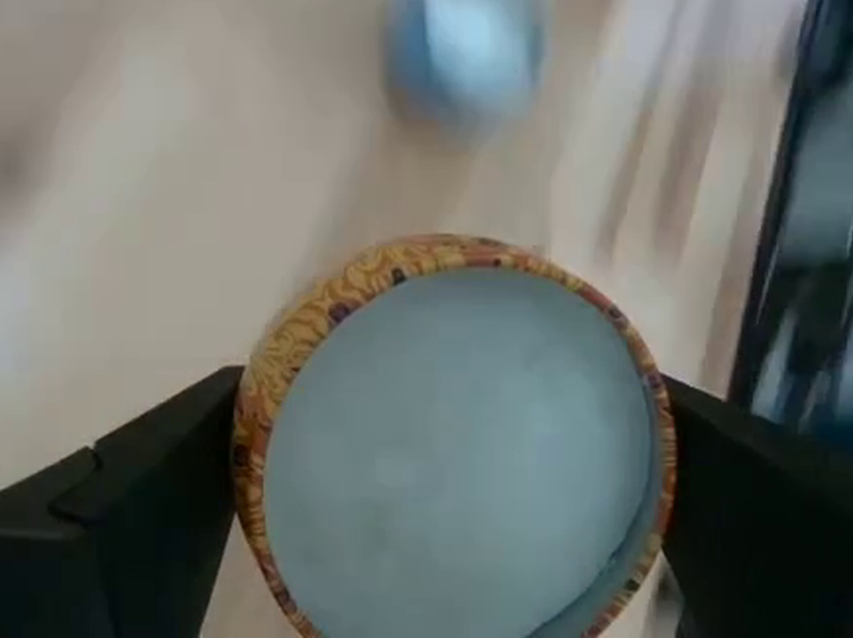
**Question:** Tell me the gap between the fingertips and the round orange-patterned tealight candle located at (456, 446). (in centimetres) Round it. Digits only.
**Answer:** 2

